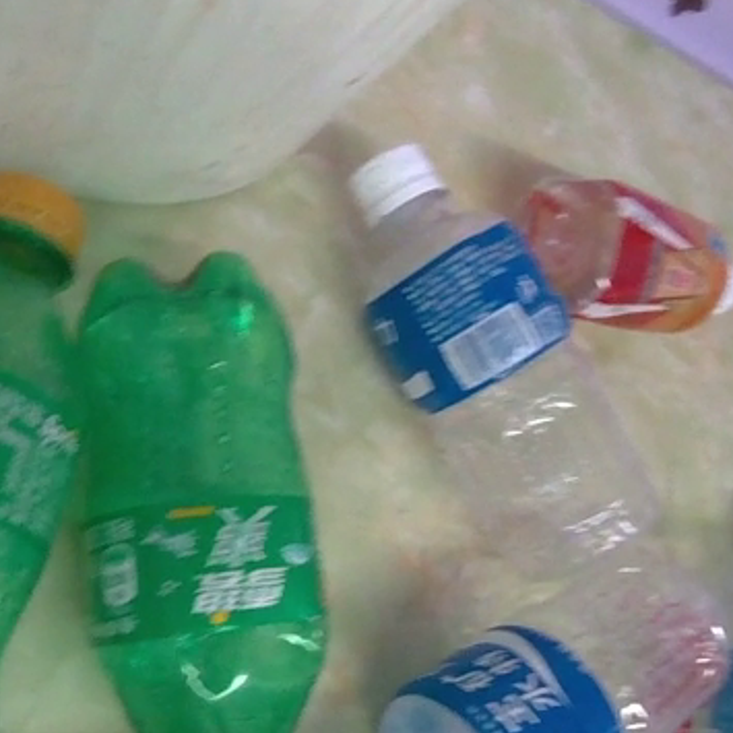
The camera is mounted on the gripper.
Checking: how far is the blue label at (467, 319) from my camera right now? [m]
approximately 0.269m
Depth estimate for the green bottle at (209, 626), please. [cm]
approximately 18.5cm
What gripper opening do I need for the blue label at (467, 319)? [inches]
approximately 2.4in
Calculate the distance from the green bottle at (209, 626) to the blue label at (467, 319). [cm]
approximately 13.5cm
